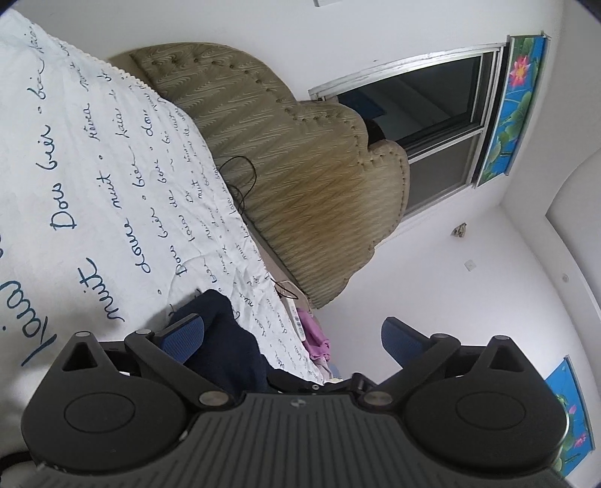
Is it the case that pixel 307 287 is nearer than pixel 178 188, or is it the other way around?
pixel 178 188

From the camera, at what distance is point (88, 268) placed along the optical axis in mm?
133

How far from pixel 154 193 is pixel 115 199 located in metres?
0.085

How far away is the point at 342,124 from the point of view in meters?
0.882

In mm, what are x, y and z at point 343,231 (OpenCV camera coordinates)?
(249, -98, 1455)

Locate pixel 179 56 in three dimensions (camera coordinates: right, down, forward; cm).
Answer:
(-28.1, -46.7, 51.0)

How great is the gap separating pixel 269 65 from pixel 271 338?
0.692 meters

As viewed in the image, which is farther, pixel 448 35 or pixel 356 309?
pixel 356 309

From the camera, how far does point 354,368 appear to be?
79.94 inches

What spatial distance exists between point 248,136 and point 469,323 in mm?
2201

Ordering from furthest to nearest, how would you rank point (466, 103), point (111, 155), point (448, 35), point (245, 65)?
point (466, 103) > point (448, 35) > point (245, 65) > point (111, 155)

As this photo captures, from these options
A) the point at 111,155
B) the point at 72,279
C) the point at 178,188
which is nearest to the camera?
the point at 72,279

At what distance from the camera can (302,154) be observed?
922mm

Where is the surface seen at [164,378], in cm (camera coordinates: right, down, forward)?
(-3.7, 3.6, 6.6)

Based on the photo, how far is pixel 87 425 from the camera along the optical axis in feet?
0.129

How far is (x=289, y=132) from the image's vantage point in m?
0.831

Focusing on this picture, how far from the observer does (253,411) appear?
5.6cm

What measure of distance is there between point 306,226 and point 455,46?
105.8cm

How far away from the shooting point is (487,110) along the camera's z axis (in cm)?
114.3

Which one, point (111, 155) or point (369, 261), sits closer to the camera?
point (111, 155)

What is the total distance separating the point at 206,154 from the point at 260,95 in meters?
0.287

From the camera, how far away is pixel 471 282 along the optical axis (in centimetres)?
207.4

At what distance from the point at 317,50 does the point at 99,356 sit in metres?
0.870
